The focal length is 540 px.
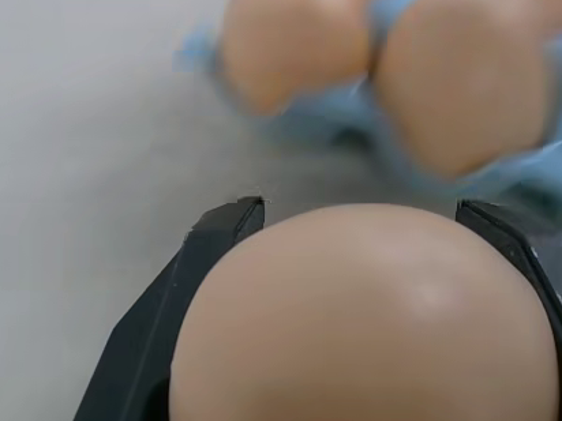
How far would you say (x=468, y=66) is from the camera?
0.105 m

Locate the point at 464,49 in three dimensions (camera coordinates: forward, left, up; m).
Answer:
(0.105, -0.037, 0.033)

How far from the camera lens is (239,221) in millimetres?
89

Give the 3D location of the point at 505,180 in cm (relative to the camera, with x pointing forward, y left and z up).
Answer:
(10.4, -4.5, 0.6)

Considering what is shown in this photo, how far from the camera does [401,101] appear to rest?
11.4 centimetres

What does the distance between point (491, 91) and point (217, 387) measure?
7.9 centimetres

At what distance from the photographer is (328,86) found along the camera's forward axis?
0.121 m

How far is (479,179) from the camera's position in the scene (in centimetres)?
10.6

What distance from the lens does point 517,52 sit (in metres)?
0.102

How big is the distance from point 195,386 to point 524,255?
47 mm

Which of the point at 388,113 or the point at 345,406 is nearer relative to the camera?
the point at 345,406

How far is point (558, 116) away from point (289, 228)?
0.070 m

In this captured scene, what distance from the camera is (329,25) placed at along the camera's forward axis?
11.7cm

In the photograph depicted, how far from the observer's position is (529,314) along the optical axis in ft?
0.198

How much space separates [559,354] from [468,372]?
13mm

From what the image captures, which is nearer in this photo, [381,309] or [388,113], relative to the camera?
[381,309]

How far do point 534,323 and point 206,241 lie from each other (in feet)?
0.148

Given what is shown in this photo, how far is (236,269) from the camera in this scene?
6.6 cm

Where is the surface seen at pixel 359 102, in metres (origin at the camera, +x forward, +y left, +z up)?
(0.119, -0.018, 0.024)
